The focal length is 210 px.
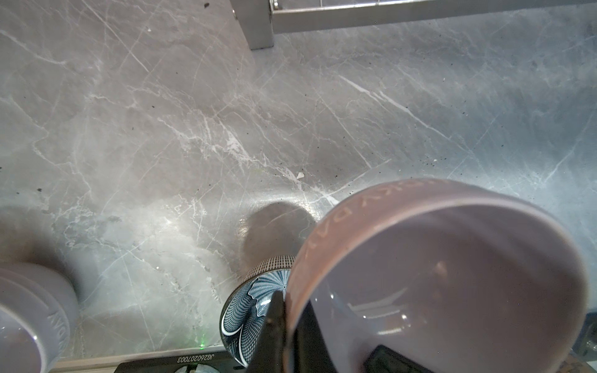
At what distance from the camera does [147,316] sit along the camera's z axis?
24.2 cm

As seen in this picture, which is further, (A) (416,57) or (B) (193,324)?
(B) (193,324)

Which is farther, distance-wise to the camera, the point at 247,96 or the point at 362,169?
the point at 362,169

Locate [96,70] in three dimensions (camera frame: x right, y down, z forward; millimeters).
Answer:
(-164, -89, 175)

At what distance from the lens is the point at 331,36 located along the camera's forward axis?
0.578ft

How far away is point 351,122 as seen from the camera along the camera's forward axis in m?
0.20

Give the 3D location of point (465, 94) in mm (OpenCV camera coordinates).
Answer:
(160, -77, 193)

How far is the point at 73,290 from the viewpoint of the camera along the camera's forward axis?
214 millimetres

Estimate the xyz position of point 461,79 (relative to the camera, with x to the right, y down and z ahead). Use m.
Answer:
(0.154, -0.089, 0.190)

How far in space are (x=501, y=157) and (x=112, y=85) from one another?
0.37 m

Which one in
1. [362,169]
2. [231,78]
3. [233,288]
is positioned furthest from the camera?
[233,288]

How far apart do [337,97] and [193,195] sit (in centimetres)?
16.3

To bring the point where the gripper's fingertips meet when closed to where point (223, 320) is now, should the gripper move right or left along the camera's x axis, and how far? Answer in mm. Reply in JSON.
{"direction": "left", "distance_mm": 58}

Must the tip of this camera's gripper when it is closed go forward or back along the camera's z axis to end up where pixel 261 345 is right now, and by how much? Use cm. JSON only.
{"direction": "back", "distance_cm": 3.0}

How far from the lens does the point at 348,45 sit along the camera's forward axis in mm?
179

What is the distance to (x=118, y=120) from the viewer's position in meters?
0.19

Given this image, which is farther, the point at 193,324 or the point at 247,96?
the point at 193,324

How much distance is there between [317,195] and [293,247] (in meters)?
0.06

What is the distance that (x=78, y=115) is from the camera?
0.18 m

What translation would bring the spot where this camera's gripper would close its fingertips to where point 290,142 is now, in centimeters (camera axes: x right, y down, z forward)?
(-0.2, -8.7, 10.2)

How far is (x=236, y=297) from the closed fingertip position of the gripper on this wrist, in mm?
104

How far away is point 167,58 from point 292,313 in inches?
7.99

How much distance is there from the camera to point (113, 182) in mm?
200

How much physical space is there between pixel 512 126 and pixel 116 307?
17.87 inches

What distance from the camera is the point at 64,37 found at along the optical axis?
168 mm

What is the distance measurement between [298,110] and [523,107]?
0.21m

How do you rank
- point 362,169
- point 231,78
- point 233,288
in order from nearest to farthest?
point 231,78 → point 362,169 → point 233,288
